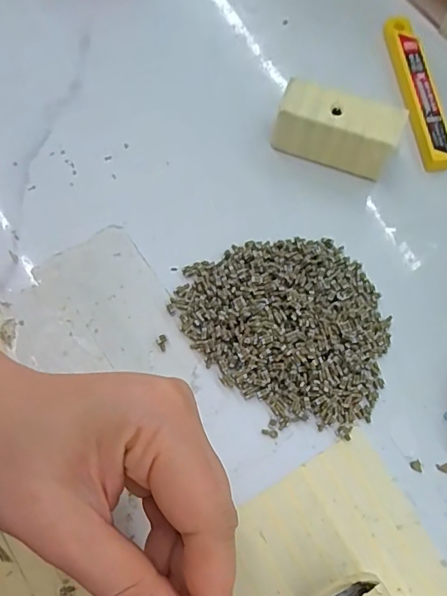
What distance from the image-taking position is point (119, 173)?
29.8 centimetres

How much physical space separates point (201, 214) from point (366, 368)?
12.8cm

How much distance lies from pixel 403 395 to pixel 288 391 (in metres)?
0.061

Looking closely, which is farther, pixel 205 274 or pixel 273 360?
pixel 205 274

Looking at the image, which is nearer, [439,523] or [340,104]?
[439,523]

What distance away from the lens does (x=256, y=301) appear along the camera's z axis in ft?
0.839

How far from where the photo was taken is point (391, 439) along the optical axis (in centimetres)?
23.3

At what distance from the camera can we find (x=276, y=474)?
22.0cm

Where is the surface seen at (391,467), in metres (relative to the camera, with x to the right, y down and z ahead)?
(0.083, 0.085, 0.225)

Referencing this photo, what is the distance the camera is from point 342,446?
228mm

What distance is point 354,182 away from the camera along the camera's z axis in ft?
1.003

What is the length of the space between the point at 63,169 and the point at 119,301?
87 millimetres

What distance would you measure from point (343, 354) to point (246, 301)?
56 mm

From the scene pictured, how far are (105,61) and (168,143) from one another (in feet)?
0.209

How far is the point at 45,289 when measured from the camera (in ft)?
0.851

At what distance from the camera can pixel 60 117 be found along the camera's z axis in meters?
0.311

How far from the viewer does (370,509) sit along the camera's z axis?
21.5cm

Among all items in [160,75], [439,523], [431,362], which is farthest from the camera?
[160,75]

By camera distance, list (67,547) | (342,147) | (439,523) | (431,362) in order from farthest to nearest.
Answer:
(342,147) → (431,362) → (439,523) → (67,547)

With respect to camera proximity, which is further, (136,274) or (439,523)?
(136,274)

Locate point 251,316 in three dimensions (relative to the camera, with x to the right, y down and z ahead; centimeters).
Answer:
(1.3, 1.4, 24.9)

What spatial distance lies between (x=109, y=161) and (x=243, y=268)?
10.3 centimetres

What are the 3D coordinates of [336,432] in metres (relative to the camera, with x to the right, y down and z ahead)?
(0.056, 0.069, 0.231)
